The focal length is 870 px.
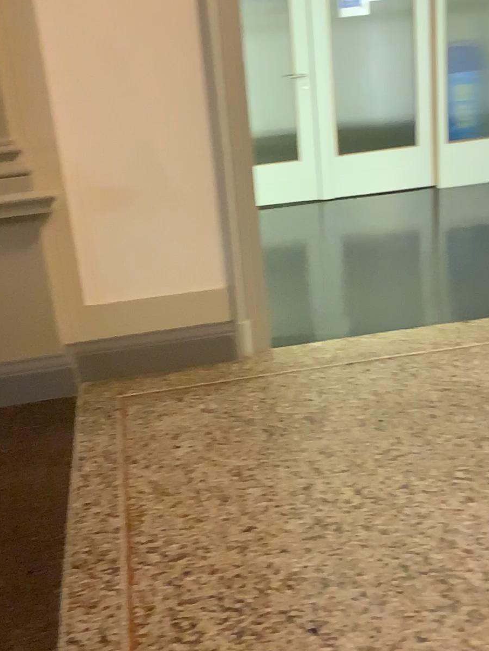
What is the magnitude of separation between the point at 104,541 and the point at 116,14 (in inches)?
81.8

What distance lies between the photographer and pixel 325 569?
8.17ft

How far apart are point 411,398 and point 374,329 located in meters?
0.84

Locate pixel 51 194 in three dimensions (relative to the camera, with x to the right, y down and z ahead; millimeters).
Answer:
(-824, -561, 3670)

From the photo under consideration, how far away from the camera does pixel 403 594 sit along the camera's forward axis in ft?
7.74

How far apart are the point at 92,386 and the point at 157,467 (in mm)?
838

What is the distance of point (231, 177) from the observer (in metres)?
3.78

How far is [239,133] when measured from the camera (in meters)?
3.77

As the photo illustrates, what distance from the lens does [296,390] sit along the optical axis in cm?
364

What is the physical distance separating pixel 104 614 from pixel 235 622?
0.36 metres

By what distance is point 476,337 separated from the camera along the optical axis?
3970 millimetres

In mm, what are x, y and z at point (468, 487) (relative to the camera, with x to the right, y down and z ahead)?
(718, 521, 2810)

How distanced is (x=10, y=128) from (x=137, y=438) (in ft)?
4.53

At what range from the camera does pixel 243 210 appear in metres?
3.86

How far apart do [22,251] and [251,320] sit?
107 cm

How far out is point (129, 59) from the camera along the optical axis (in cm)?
353

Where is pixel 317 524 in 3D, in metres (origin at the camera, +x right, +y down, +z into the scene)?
(0.22, 0.61, 2.70)

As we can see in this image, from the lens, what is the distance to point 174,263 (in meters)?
3.87
